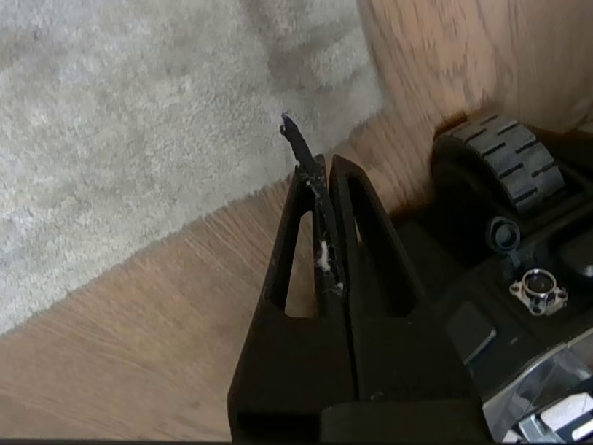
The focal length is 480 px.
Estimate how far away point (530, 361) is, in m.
0.305
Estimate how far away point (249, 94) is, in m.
0.371
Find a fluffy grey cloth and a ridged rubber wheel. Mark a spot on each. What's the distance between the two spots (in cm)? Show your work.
Fluffy grey cloth: at (65, 71), depth ≈ 31.7 cm
Ridged rubber wheel: at (492, 139), depth ≈ 42.3 cm
Offset in the image plane ≈ 33.5 cm
Depth offset = 42.3 − 31.7 = 10.6 cm
Straight-line distance = √(offset in the image plane² + depth offset²) = √(33.5² + 10.6²) = 35.1 cm
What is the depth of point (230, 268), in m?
0.507
